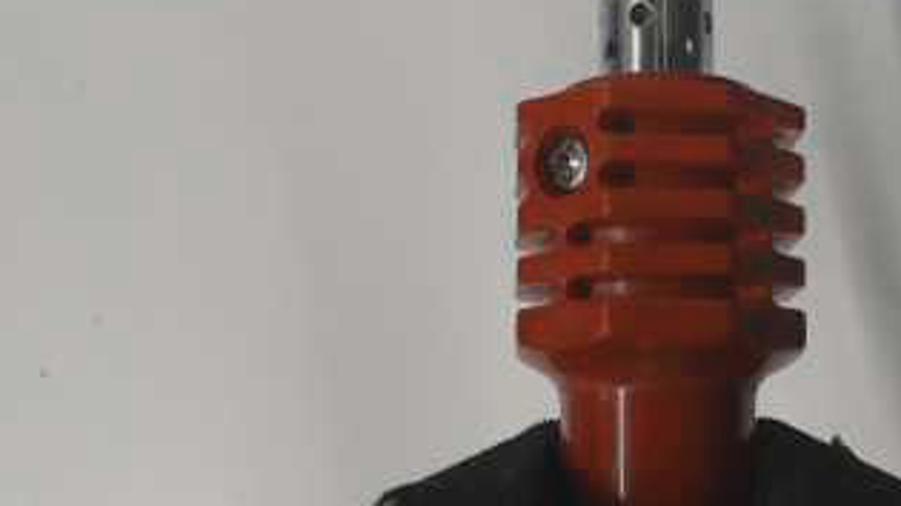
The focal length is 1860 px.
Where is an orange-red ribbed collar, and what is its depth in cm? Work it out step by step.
Pixel: (659, 218)
Edges: (662, 75), (662, 378)
Span in pixels = 378 − 75 = 303 px
Real span ≈ 2.4 cm
Distance = focal length × real span / span in pixels = 1860 × 2.4 / 303 = 14.7 cm
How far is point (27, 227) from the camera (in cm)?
21.1
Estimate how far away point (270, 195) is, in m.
0.209
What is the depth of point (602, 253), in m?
0.144
